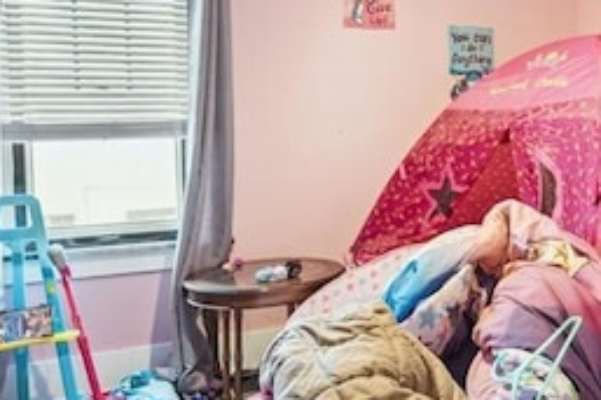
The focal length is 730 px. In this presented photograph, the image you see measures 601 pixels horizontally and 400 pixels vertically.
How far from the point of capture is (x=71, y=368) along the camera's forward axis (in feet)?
9.98

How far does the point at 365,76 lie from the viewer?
3468 millimetres

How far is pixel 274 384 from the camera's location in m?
1.51

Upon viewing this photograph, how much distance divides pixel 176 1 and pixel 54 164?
32.5 inches

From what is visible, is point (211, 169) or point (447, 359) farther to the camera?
point (211, 169)

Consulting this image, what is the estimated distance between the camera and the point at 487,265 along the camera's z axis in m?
1.91

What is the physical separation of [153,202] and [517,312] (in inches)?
82.4

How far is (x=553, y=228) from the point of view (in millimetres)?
1947

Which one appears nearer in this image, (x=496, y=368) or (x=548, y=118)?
(x=496, y=368)

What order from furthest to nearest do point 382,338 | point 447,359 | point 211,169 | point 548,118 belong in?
point 211,169 → point 548,118 → point 447,359 → point 382,338

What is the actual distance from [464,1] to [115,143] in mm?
1752

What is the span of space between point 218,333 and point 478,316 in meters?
1.72

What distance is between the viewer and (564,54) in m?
2.40

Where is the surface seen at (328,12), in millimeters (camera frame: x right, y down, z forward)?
(130, -867, 3368)

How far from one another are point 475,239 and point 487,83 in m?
1.07

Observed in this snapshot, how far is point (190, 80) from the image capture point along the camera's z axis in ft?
10.6

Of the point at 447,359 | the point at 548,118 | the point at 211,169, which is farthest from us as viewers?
the point at 211,169

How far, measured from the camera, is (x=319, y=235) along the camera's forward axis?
3.52 metres

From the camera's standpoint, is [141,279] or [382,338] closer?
[382,338]

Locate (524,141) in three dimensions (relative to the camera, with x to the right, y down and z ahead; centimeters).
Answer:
(78, -20, 246)

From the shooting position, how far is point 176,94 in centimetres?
330

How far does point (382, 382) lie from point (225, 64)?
2.07 meters

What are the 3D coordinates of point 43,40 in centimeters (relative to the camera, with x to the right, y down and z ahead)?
(-100, -65, 314)
